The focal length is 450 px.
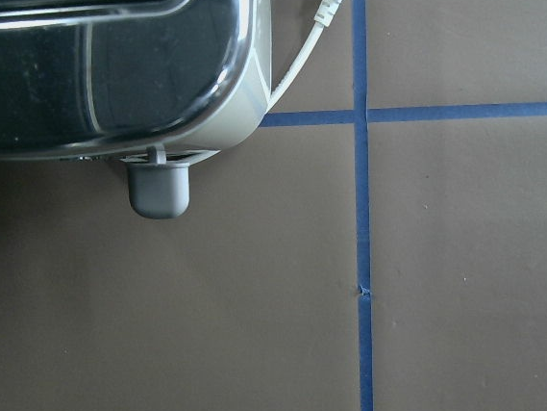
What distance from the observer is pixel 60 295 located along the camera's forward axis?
353mm

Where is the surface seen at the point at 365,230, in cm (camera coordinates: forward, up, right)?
(33.9, -1.9, 7.0)

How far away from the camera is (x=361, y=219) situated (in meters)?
0.338

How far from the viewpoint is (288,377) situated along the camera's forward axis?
1.159ft

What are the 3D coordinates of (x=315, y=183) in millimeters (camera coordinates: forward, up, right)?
(337, 17, 32)

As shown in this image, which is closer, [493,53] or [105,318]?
[493,53]

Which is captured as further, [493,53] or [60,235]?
[60,235]

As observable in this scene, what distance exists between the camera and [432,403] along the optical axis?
0.351 meters

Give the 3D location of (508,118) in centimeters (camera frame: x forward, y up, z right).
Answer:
(32.7, 6.4, 17.3)

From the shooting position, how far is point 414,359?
348 millimetres

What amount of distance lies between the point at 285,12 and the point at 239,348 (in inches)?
10.07

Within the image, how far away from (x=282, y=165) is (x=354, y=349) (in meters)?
0.155

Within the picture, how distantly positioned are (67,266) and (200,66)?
256mm

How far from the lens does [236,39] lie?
0.154 meters

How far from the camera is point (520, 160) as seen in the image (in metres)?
0.329

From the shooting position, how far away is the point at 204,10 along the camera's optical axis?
0.497 feet

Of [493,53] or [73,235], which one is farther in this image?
[73,235]

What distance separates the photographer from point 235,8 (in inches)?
6.00

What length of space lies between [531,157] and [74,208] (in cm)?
34.6

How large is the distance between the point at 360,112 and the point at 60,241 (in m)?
0.249
